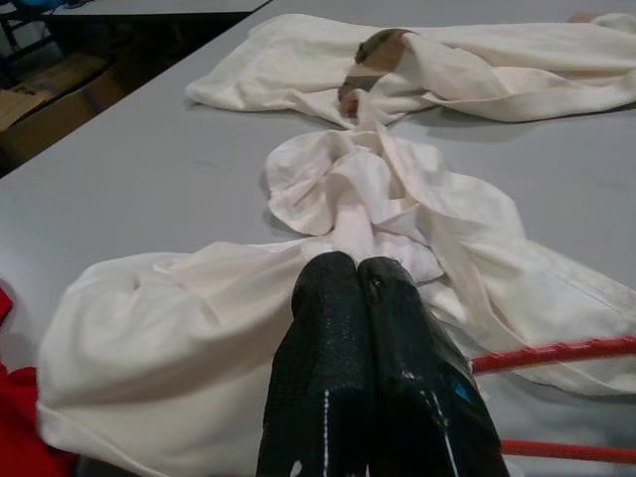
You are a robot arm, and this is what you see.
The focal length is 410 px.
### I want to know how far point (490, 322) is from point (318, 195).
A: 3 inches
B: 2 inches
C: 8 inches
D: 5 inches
C

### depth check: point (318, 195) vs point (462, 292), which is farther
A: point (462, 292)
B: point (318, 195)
B

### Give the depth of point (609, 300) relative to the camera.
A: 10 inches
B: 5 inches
A

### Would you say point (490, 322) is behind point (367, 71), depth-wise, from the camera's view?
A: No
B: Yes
A

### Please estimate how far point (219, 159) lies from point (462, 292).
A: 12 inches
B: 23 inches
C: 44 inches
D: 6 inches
A

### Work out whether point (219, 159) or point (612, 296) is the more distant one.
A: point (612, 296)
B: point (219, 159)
B

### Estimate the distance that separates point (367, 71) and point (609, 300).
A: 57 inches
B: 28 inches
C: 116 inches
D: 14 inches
D

